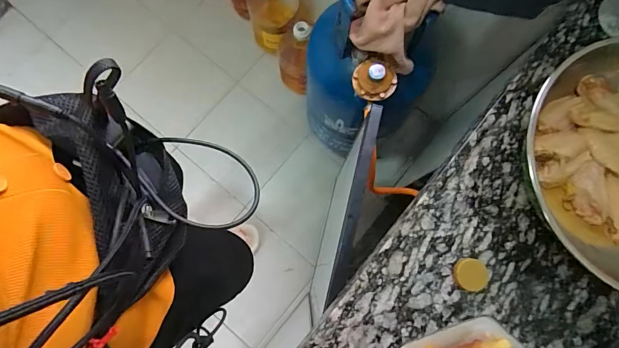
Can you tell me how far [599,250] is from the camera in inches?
18.26

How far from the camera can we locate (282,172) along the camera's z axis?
133.3 cm

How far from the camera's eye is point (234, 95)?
1.418 meters

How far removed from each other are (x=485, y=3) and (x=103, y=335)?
703 mm

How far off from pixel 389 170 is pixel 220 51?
795 millimetres

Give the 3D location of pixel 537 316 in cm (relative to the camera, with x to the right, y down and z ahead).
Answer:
(28.6, 17.8, 45.8)

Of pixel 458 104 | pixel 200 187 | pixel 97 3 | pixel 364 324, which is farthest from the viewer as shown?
pixel 97 3

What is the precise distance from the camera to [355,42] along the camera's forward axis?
694 mm

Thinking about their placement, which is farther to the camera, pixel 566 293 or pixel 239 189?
pixel 239 189

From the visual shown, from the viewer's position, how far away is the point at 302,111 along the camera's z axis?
4.421 feet

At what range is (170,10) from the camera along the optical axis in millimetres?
1423

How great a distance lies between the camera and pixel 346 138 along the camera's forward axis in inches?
40.17

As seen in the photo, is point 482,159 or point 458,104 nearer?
point 482,159

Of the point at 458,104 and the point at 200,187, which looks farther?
the point at 200,187

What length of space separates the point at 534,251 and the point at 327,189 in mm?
826

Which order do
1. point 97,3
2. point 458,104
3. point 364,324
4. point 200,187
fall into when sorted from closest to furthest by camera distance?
point 364,324, point 458,104, point 200,187, point 97,3

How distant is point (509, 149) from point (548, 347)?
25.3 centimetres

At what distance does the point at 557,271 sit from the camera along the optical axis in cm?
46.8

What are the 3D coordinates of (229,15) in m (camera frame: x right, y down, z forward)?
(-0.304, -0.602, 1.390)

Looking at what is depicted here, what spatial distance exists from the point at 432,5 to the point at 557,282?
1.550ft

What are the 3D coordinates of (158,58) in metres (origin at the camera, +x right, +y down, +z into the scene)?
(-0.590, -0.451, 1.434)

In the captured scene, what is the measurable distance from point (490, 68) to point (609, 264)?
2.276 ft

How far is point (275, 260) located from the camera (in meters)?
1.236
